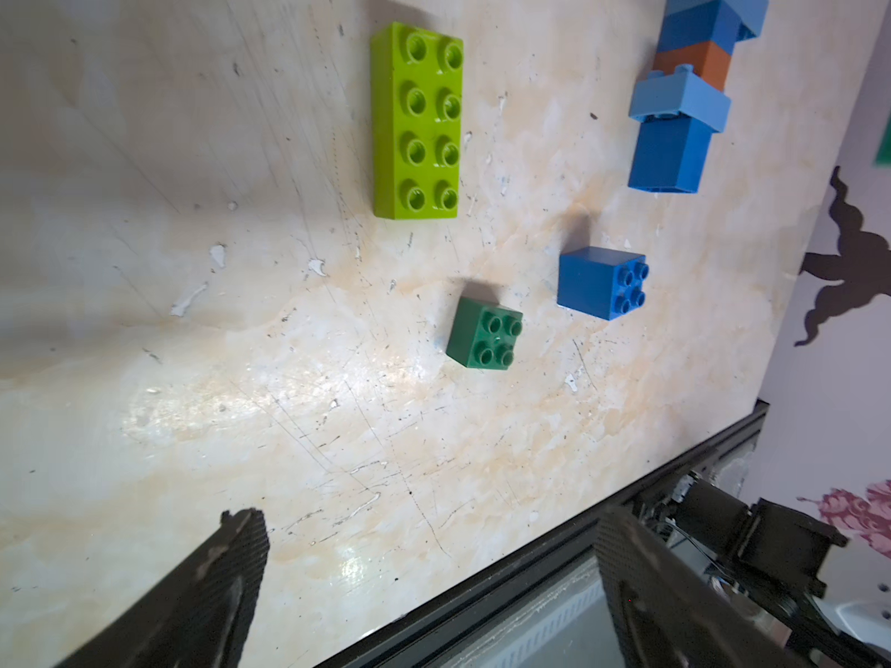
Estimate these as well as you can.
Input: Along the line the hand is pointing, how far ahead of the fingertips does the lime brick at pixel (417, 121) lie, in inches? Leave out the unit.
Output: 3.8
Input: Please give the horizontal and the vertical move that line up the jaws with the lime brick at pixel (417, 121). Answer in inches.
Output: left by 0.1 / up by 3.4
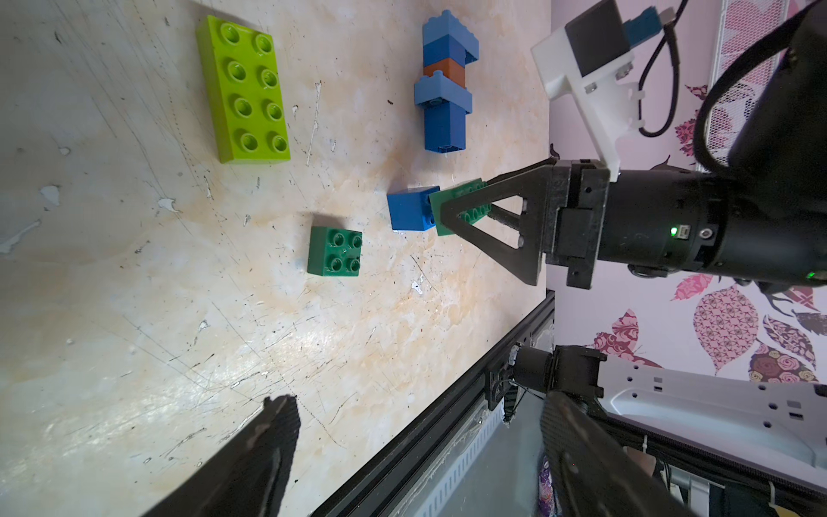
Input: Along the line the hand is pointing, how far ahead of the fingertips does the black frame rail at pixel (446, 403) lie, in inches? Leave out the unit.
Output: 7.0
